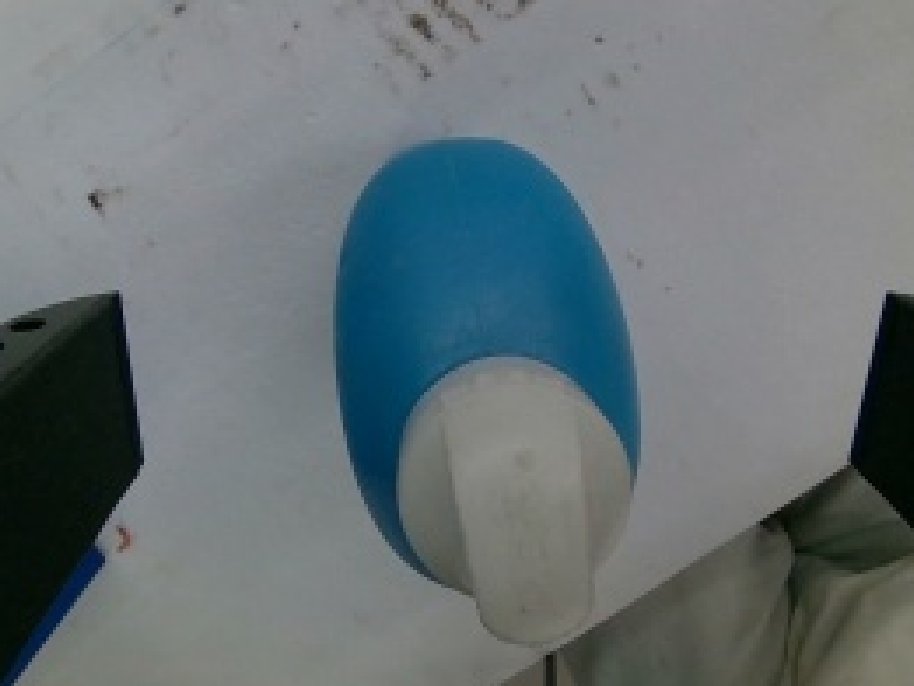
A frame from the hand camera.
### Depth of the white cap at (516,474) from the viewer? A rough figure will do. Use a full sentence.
The distance between the lens and the white cap at (516,474) is 0.10 m.

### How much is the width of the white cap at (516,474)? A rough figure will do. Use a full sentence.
The white cap at (516,474) measures 0.03 m across.

